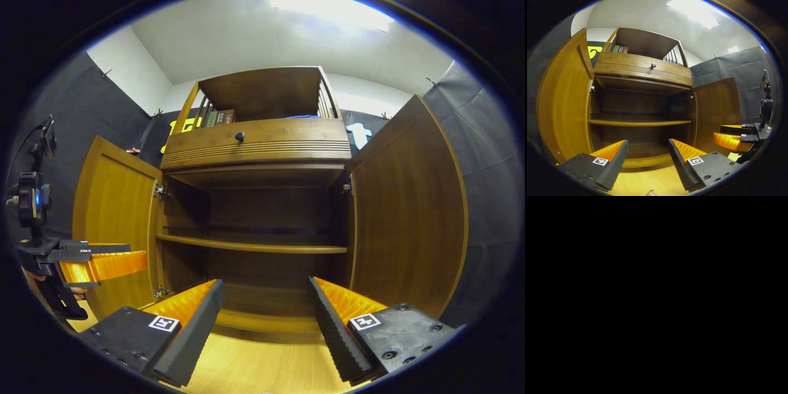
Measure the dark knob at pixel x=652, y=65 to the wooden shoe cabinet at pixel x=637, y=123, straight line.
32.1 cm
Measure the spot at x=641, y=161 to the spot at x=675, y=89, straight line.
55.7 cm
Measure the spot at x=655, y=158 to the spot at x=615, y=125, straight line.
38.9 cm
Measure the spot at x=702, y=91 to the spot at x=585, y=120, straight line.
57.5 cm
